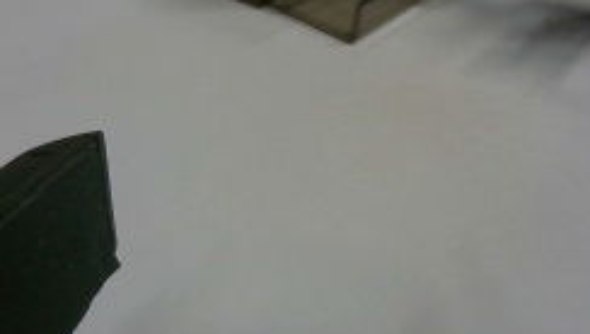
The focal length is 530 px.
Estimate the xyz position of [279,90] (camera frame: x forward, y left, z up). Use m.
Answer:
(0.315, 0.009, 0.046)

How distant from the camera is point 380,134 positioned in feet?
0.943

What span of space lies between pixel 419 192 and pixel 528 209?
0.173ft

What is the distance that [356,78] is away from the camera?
1.081 feet

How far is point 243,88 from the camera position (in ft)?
1.033

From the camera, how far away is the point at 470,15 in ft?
1.352

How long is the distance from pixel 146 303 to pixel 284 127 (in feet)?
0.403

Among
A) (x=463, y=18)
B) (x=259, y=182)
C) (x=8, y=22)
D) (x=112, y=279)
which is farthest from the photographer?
(x=463, y=18)

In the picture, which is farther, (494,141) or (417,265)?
(494,141)

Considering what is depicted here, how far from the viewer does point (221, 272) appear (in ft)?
0.704

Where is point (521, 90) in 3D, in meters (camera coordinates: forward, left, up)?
(0.330, -0.146, 0.049)

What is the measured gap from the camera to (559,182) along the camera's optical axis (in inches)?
10.43

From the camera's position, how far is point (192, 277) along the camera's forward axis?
0.213m

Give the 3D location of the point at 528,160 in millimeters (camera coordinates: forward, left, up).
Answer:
(277, -126, 3)

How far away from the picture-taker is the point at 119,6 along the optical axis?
1.276 ft

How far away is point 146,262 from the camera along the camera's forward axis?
216mm

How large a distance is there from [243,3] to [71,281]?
35.4cm

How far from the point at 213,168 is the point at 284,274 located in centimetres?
7.2

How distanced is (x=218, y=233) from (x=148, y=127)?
3.36 inches

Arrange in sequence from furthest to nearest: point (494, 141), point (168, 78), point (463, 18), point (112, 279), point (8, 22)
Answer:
point (463, 18) > point (8, 22) > point (168, 78) > point (494, 141) > point (112, 279)

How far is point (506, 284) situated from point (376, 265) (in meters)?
0.054

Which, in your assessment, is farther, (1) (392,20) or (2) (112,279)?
(1) (392,20)

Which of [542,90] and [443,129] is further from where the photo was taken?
[542,90]
